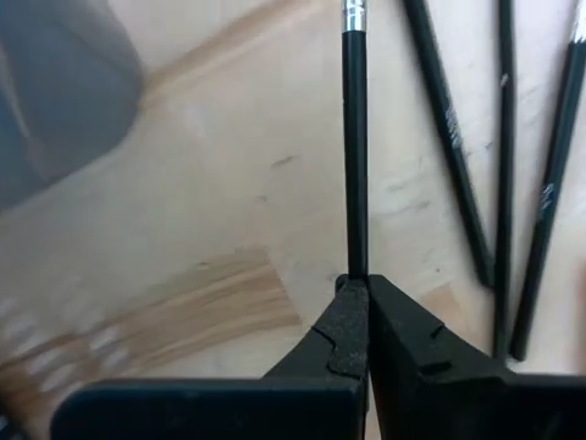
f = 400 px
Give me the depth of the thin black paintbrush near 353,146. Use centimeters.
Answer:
About 9.8 cm from the camera.
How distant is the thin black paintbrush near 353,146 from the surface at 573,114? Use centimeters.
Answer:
About 7.2 cm.
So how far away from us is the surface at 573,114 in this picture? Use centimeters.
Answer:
11.3 cm, roughly.
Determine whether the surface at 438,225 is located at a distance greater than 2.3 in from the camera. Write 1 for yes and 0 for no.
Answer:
1
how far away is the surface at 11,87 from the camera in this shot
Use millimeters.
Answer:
Somewhere near 118 mm.
